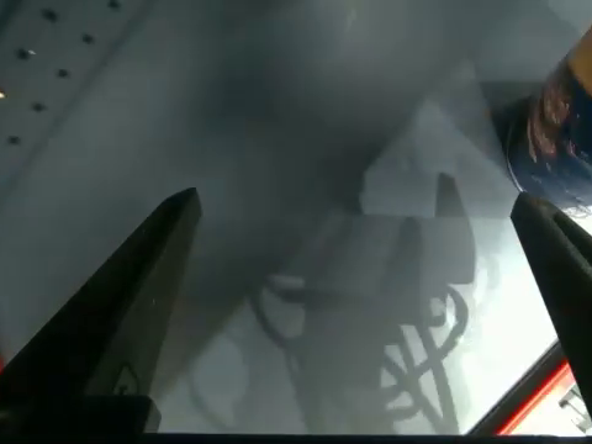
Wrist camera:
[request] Of the spot at pixel 370,221 and the spot at pixel 47,259, which lies nearer to the camera? Tell me briefly.
[reply] Looks like the spot at pixel 370,221.
[request] So how much further back is the spot at pixel 20,38 than the spot at pixel 590,368, then, in inches? Tell me briefly.
[reply] About 4.9 inches further away.
[request] I'd like to know the distance between the spot at pixel 590,368 and the spot at pixel 370,221. (Unit: inches) Tell me briefly.
[reply] Roughly 4.8 inches.
[request] the depth at the spot at pixel 290,421, in inches? Answer in a sentence.
[reply] It's roughly 8.0 inches from the lens.
[request] What's the depth of the spot at pixel 20,289 in this frame, in inches? Tell me briefly.
[reply] Roughly 9.8 inches from the viewpoint.
[request] Between the spot at pixel 290,421 and the spot at pixel 47,259, how far is it, in inches? Tell me briefly.
[reply] Best guess: 6.5 inches.
[request] What is the Euclidean distance between the spot at pixel 20,38 and the spot at pixel 20,289, in inches? Answer in a sentence.
[reply] I get 5.4 inches.
[request] Camera distance of the spot at pixel 128,321, in inches? Tell me briefly.
[reply] 3.2 inches, roughly.
